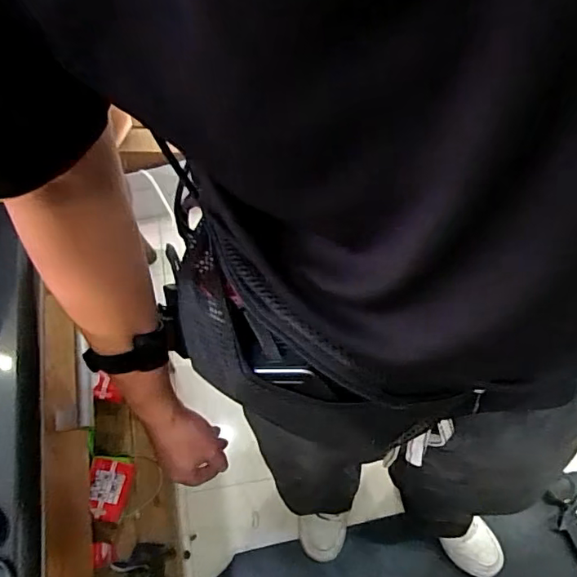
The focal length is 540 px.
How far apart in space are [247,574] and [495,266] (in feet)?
3.534

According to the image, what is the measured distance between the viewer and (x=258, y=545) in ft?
3.708

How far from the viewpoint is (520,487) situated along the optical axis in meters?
0.607

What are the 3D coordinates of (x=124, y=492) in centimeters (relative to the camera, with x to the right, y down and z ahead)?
(-32.2, 40.3, 101.2)

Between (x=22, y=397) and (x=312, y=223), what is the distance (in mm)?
284

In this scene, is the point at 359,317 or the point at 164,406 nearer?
the point at 359,317

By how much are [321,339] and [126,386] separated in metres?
0.248

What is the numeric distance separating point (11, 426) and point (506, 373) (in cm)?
34.8

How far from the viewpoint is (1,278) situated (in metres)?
0.467

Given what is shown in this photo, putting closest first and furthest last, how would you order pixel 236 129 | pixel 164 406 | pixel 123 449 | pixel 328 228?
1. pixel 236 129
2. pixel 328 228
3. pixel 164 406
4. pixel 123 449

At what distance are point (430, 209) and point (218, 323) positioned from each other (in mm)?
181

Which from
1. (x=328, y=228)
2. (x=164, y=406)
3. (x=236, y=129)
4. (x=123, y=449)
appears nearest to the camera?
(x=236, y=129)

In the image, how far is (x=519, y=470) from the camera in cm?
55.9

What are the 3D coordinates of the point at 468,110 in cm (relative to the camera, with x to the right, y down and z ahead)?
(6.0, -5.8, 19.0)

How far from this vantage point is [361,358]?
11.73 inches

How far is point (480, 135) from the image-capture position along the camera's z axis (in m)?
0.195

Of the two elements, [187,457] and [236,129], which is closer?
[236,129]

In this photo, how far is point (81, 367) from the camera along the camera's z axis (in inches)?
21.89

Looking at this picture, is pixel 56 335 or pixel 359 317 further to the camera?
pixel 56 335

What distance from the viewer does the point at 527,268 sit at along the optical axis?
0.784 feet

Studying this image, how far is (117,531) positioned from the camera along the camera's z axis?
0.990 metres

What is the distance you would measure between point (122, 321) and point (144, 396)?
0.083 metres

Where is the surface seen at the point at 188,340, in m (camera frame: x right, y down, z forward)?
(-0.076, 0.042, 0.413)
